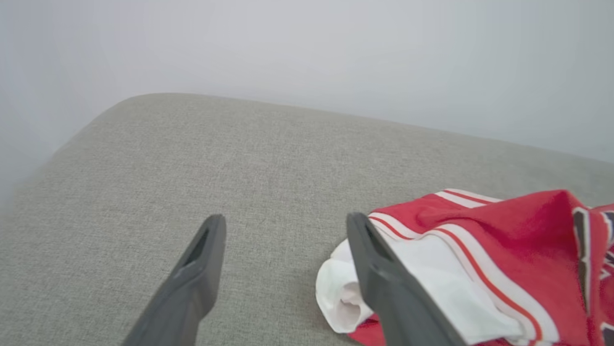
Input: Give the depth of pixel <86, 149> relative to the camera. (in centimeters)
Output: Around 31.7 centimeters.
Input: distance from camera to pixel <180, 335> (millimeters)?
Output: The depth is 63 millimeters.
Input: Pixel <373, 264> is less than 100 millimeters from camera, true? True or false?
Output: True.
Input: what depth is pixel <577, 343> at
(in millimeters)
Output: About 149 millimeters.
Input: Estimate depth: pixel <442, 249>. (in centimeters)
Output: I'd say 19.0 centimeters.
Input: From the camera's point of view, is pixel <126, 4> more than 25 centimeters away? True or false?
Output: True.
